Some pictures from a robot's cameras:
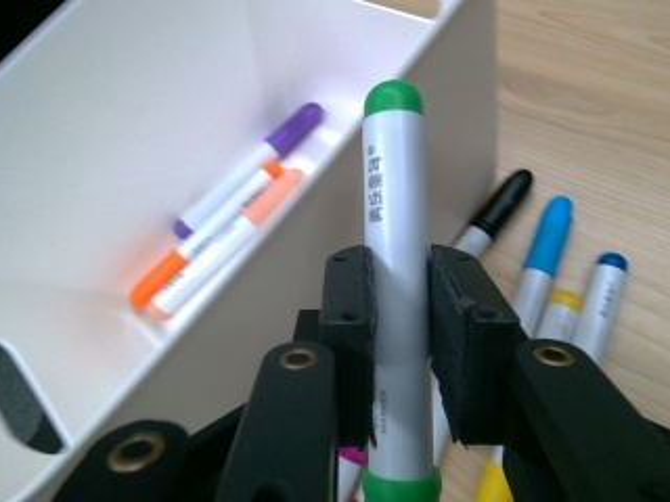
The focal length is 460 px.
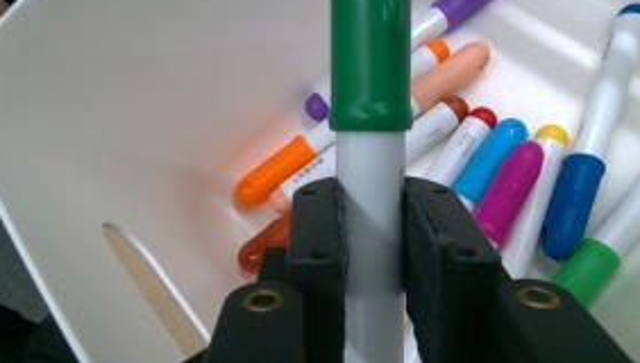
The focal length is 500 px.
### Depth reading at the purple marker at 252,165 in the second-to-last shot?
0.314 m

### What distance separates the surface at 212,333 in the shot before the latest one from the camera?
0.130 m

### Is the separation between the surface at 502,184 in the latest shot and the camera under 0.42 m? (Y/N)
Y

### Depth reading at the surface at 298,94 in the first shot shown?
0.324 m

